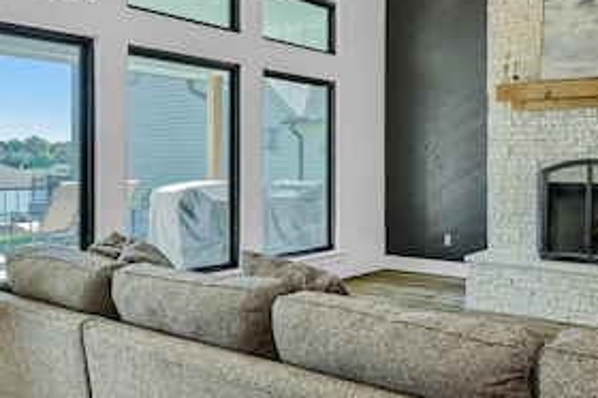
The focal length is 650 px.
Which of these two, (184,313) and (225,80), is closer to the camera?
(184,313)

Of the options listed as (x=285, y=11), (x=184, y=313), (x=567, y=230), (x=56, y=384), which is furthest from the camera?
(x=285, y=11)

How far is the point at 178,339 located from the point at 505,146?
4.08m

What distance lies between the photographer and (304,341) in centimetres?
179

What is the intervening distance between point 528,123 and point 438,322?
4.22 m

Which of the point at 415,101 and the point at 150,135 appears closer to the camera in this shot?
the point at 150,135

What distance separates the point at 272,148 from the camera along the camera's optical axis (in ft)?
20.1

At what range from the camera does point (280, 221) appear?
632cm

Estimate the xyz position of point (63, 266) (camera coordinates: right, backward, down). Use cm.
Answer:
(-85, -270, 24)

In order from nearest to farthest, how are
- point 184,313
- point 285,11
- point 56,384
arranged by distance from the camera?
1. point 184,313
2. point 56,384
3. point 285,11

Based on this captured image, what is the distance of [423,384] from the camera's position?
4.94 ft

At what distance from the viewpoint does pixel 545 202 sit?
16.3ft

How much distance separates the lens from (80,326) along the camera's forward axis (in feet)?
8.04

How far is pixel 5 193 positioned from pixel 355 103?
3.38m

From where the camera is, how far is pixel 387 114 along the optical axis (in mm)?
7098

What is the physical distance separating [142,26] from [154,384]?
348cm

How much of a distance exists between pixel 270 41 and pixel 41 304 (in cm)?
374

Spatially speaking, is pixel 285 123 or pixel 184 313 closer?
pixel 184 313

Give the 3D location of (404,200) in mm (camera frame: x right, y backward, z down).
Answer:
(1173, -6953, 7)

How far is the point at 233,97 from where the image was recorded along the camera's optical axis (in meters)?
5.72

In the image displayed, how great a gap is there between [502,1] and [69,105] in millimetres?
3554

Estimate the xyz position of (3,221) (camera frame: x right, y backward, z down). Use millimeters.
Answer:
(-1801, -4623, 126)

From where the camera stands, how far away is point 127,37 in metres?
4.93
